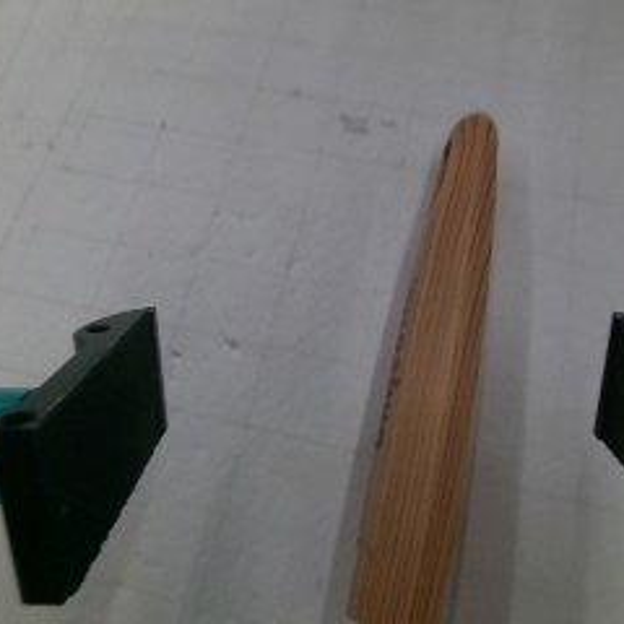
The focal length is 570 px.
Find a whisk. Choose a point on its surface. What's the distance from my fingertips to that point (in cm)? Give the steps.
Where the fingertips would meet: pixel (373, 349), depth ≈ 11.4 cm
Whisk: pixel (430, 378), depth ≈ 11.3 cm
Ahead = object depth - fingertip depth = 11.3 - 11.4 = -0.1 cm
Right of the fingertips ≈ 1.1 cm
Down from the fingertips ≈ 0.6 cm
Total distance = sqrt(ahead^2 + right^2 + down^2) = sqrt((-0.1)^2 + 1.1^2 + 0.6^2) = 1.3 cm
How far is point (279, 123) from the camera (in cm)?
16.5
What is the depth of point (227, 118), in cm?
16.6
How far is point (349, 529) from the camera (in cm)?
12.2
